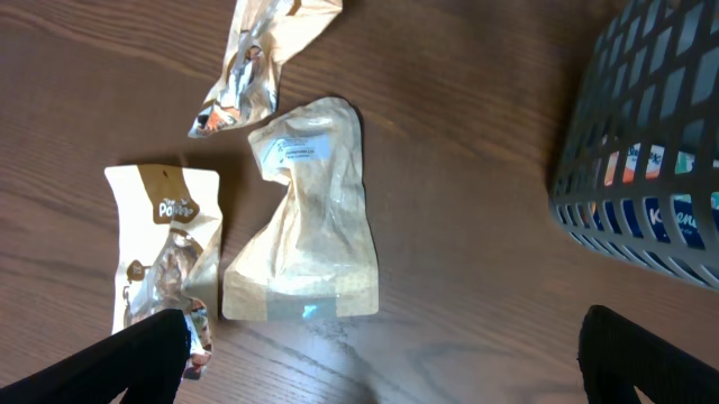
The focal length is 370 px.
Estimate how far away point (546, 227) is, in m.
0.374
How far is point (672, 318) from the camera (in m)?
0.362
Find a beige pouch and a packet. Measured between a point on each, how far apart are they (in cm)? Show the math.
Beige pouch: pixel (165, 195), depth ≈ 38.4 cm
Packet: pixel (300, 275), depth ≈ 35.8 cm
Difference across the image ≈ 16.7 cm
Depth difference = 38.4 − 35.8 = 2.6 cm
Total distance = √(difference across the image² + depth difference²) = √(16.7² + 2.6²) = 16.9 cm
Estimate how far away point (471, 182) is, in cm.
38.1
